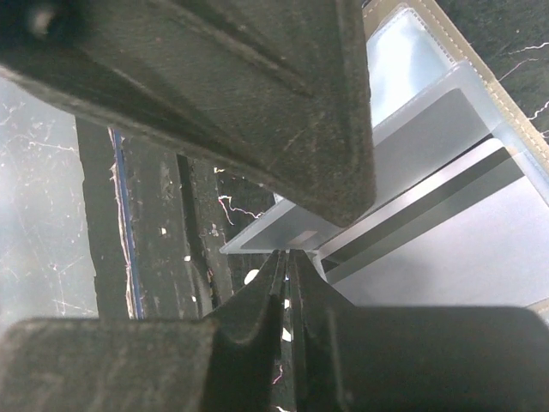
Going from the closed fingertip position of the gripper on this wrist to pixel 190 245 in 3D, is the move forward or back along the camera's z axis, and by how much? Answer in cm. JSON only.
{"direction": "forward", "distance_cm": 10.2}

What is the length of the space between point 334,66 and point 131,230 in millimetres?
253

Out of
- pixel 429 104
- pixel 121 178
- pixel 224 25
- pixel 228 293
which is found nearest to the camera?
pixel 224 25

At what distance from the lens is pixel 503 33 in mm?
136

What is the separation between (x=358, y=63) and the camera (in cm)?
6.6

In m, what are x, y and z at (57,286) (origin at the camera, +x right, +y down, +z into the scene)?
(-0.204, 0.076, 0.356)

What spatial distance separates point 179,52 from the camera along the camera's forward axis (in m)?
0.068

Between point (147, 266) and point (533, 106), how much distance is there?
0.250 meters

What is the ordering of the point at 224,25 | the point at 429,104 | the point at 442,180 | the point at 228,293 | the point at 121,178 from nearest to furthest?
the point at 224,25
the point at 429,104
the point at 442,180
the point at 228,293
the point at 121,178

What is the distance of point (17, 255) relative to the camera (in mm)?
412

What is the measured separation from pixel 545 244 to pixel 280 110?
0.305 ft

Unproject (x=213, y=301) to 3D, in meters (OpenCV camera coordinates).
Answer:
(-0.039, 0.061, 0.240)

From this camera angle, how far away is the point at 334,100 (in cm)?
7.1

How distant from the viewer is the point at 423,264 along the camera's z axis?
0.431 feet

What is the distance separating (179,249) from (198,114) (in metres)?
0.194

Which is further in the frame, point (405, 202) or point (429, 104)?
point (405, 202)

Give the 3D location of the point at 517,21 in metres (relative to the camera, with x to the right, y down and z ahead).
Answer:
(0.090, -0.068, 0.133)

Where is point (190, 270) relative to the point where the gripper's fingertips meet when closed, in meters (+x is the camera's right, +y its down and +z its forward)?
(-0.061, 0.023, 0.102)

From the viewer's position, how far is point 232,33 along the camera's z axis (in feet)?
0.209

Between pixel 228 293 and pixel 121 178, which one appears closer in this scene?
pixel 228 293

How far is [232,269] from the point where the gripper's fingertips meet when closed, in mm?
83

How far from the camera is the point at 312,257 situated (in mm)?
159

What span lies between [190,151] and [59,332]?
0.156 feet

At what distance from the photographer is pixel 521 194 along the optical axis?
0.114m

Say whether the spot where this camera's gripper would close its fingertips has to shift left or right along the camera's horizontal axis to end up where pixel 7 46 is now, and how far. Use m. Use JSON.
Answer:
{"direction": "left", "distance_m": 0.047}

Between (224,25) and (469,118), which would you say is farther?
(469,118)
